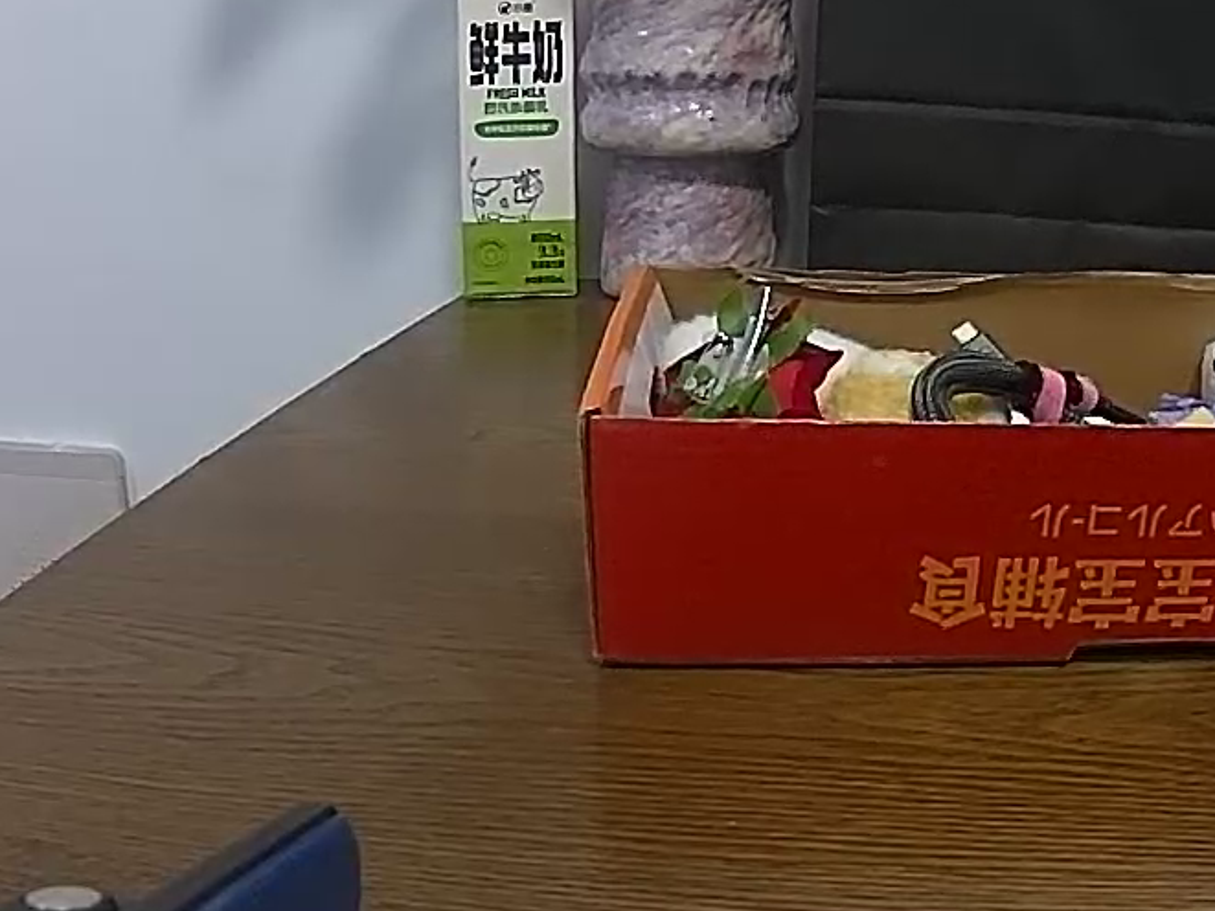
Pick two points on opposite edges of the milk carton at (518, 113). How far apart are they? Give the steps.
Physical size ≈ 7.3 cm
Opposite edges: (458, 115), (574, 113)
Apparent size = √((574 - 458)² + (115 - 113)²) = 116 px
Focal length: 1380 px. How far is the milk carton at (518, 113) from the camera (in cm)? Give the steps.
Distance = focal length · physical size / apparent size = 1380 · 7.3 / 116 = 86.8 cm
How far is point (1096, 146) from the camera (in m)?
0.771
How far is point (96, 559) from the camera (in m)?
0.441
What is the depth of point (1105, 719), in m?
0.354
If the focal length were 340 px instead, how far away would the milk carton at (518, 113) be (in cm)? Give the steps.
Distance = focal length · physical size / apparent size = 340 · 7.3 / 116 = 21.4 cm
